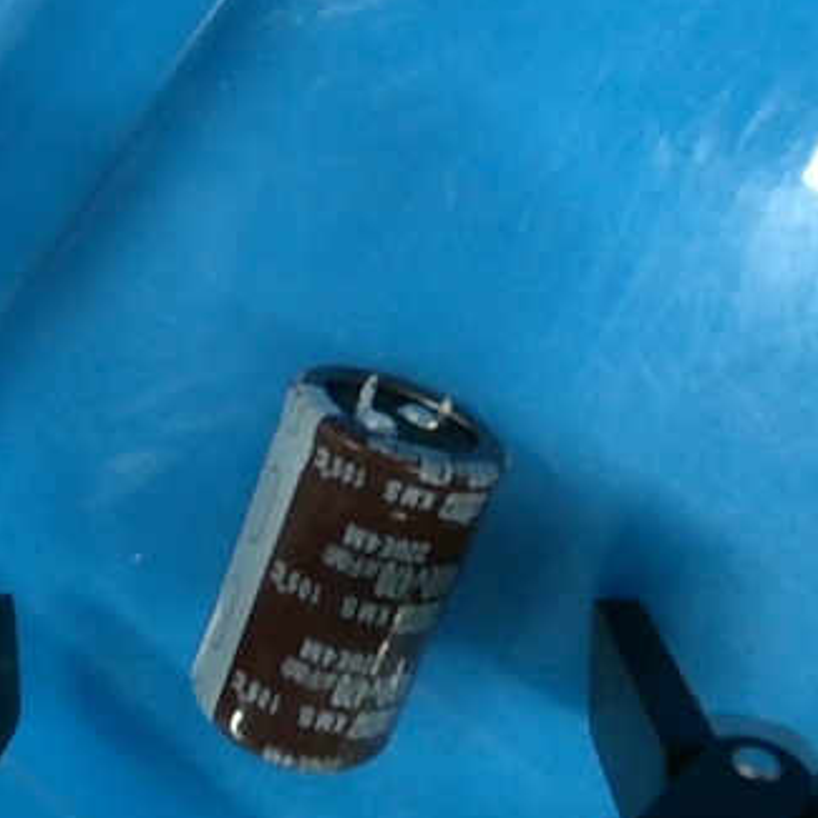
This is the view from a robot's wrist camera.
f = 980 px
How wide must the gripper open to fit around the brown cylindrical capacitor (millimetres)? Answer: 28 mm
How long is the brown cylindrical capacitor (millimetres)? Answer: 53 mm
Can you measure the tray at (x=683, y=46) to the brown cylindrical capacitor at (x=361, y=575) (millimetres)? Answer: 80 mm
